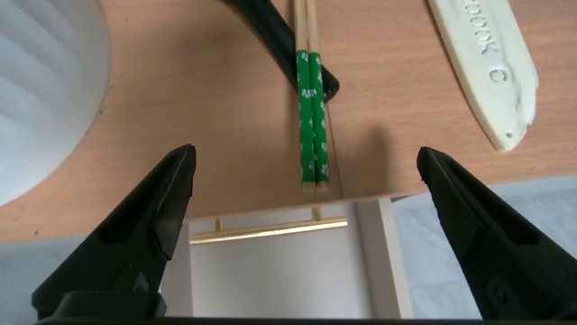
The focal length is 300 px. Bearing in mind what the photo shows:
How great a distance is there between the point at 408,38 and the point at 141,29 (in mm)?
172

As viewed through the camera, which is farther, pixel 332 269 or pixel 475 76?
pixel 332 269

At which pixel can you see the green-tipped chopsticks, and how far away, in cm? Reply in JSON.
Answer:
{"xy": [308, 99], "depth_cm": 16.0}

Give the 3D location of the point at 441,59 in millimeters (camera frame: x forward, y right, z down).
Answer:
(180, 95, -63)

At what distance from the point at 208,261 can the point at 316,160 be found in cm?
40.5

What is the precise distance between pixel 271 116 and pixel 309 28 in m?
0.058

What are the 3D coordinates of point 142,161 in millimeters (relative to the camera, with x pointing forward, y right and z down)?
(160, -79, 0)

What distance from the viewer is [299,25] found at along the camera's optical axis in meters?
0.176

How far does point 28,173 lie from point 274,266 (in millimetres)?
392

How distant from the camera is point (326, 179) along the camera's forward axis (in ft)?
0.506

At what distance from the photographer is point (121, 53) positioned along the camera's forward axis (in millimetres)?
184

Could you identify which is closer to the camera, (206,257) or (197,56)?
(197,56)

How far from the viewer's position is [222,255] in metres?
0.494

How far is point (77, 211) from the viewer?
0.152 m

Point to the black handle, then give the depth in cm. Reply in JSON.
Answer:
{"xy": [270, 32], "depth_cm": 17.5}

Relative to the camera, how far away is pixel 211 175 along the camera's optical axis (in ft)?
0.520

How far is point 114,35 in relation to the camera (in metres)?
0.189

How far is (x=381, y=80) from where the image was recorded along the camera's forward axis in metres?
0.174
